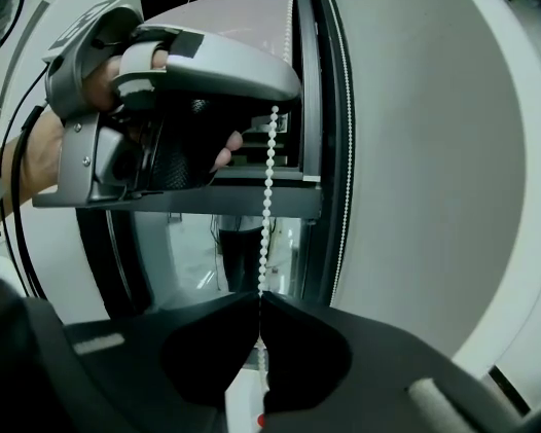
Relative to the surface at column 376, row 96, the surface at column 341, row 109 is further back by 6.5 centimeters.
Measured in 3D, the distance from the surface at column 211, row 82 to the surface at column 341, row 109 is 24.7 centimeters.
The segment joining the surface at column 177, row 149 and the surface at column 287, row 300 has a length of 12.0 centimeters.
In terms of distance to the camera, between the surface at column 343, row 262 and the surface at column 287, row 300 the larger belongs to the surface at column 343, row 262.
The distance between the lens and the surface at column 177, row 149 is 9.0 centimeters.
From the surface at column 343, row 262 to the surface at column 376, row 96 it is 27.3 centimeters.
